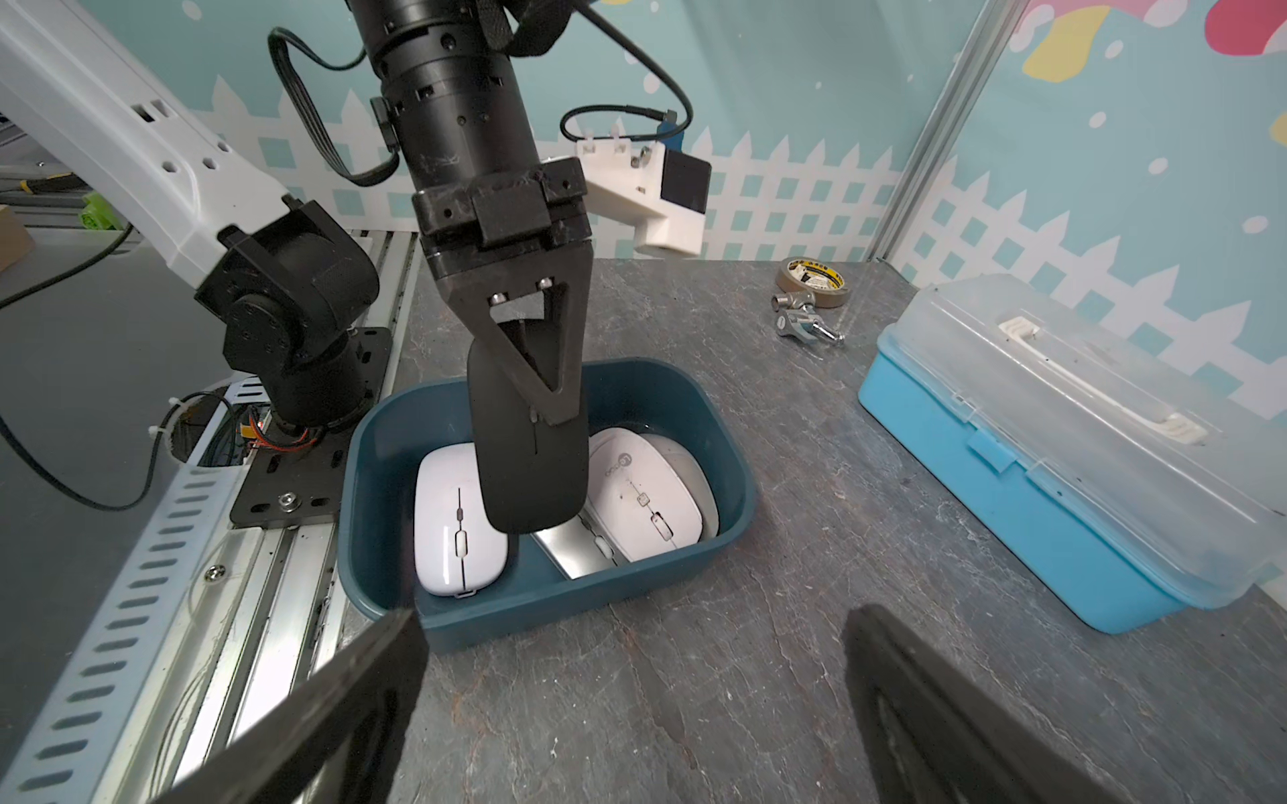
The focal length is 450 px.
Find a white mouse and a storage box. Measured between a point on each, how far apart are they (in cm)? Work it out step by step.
White mouse: at (462, 548), depth ≈ 28.0 cm
Storage box: at (1119, 473), depth ≈ 29.8 cm
Difference across the image ≈ 43.1 cm
Depth difference = 29.8 − 28.0 = 1.8 cm
Straight-line distance = √(difference across the image² + depth difference²) = √(43.1² + 1.8²) = 43.1 cm
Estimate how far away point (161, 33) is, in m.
0.43
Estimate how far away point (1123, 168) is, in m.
0.48
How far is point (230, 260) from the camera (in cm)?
24.4
